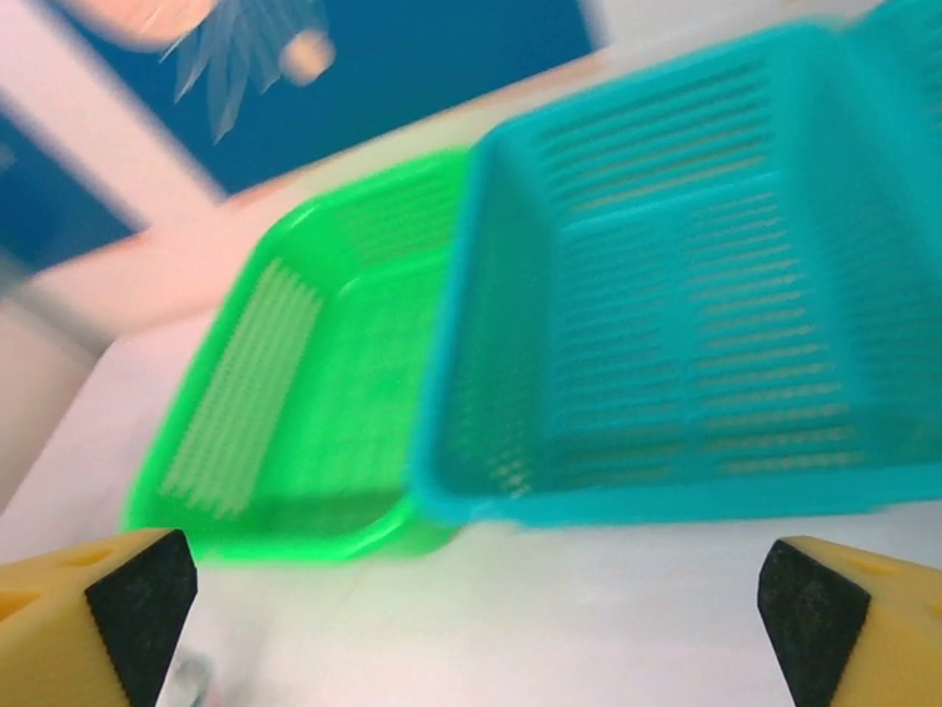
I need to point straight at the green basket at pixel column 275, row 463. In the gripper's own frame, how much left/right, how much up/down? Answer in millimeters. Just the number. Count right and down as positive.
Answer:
-173, 240
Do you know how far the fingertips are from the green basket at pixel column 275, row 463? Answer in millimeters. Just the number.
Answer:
449
